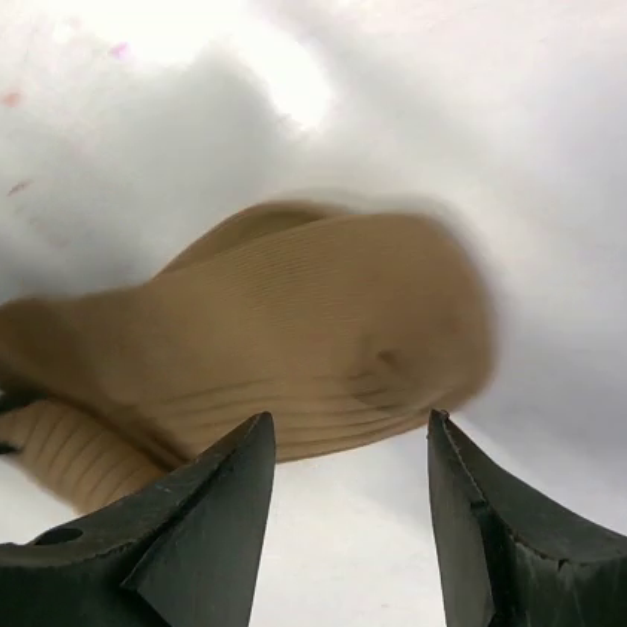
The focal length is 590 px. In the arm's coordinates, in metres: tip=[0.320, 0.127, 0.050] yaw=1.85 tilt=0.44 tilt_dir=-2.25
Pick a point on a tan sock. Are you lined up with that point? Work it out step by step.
Tan sock: pixel (335, 320)
Where the gripper would land: (379, 367)
Error right in the image ≈ -0.014 m
Error up in the image ≈ 0.014 m
Image right, in the arm's axes = (cos(yaw), sin(yaw)) = (cos(1.85), sin(1.85)) = (-0.276, 0.961)
Image up, in the arm's axes = (-sin(yaw), cos(yaw)) = (-0.961, -0.276)
Move = error right * image right + error up * image up = -0.014 * (-0.276, 0.961) + 0.014 * (-0.961, -0.276) = (-0.010, -0.017) m
New position = tip + move = (0.320, 0.127) + (-0.010, -0.017) = (0.310, 0.110) m
Distance to move = sqrt((-0.010)^2 + (-0.017)^2) = 0.01972 m
Lined up (within 0.02 m)? 0.01972 < 0.02, so yes
